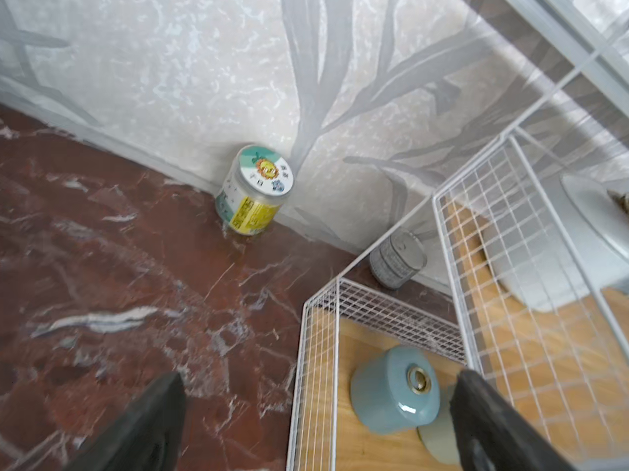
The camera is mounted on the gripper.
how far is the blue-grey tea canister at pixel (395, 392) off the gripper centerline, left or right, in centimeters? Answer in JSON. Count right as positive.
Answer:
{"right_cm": 8.0}
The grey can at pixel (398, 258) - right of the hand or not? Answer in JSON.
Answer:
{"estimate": true}
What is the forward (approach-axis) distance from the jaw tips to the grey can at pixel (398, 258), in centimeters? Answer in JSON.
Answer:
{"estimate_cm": 36.2}
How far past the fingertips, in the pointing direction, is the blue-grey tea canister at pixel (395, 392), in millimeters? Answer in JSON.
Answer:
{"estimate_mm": 162}
